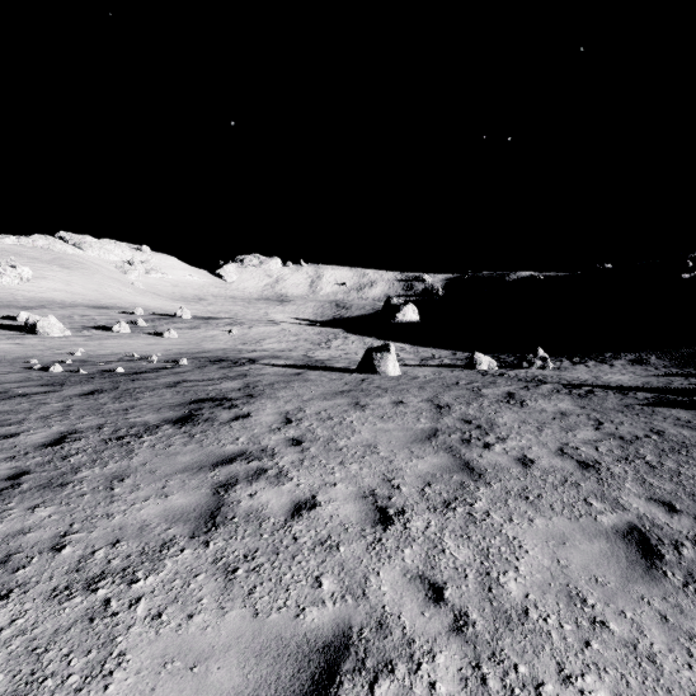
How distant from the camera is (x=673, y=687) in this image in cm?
311

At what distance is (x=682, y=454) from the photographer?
7572mm

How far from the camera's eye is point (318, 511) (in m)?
5.27

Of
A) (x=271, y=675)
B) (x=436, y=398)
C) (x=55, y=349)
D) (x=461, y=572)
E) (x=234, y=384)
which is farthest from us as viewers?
(x=55, y=349)

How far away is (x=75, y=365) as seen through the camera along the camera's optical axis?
51.4 ft

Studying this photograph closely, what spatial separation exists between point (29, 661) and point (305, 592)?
2.08 meters

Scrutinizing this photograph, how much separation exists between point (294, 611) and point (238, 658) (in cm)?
60

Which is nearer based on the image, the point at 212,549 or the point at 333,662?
the point at 333,662

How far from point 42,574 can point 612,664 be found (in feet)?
16.6

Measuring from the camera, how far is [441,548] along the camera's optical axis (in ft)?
15.2

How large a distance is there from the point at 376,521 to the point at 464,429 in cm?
431

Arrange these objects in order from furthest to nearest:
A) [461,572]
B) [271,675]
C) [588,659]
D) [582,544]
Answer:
[582,544] → [461,572] → [588,659] → [271,675]

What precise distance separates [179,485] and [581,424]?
341 inches

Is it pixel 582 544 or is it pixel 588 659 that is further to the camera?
pixel 582 544

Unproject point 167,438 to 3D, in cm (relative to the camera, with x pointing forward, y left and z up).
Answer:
(752, 331, -167)

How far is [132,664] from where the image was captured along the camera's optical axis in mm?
3027

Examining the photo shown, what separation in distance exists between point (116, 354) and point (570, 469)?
1921cm

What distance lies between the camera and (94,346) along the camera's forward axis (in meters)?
21.9

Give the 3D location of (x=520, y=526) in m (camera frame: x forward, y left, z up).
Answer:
(5.13, -2.18, -2.26)

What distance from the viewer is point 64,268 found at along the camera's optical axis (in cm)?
7648

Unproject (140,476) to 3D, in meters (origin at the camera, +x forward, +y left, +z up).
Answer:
(5.94, 2.99, -1.87)

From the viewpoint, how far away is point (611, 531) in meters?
5.09

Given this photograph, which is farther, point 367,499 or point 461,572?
point 367,499
